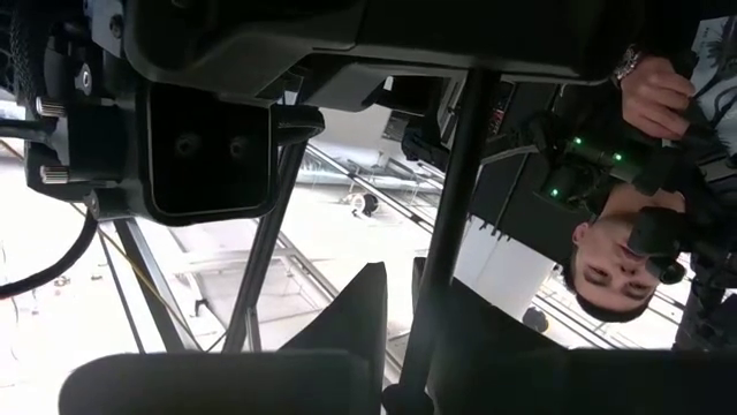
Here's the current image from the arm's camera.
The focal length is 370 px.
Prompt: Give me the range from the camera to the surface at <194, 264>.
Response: roughly 3018 millimetres

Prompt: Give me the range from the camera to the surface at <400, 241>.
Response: roughly 4435 millimetres

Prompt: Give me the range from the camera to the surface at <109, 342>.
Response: roughly 2322 millimetres

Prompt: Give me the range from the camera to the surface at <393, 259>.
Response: roughly 4043 millimetres

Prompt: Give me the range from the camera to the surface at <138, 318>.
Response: roughly 1543 millimetres

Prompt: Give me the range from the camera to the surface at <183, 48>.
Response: roughly 73 millimetres

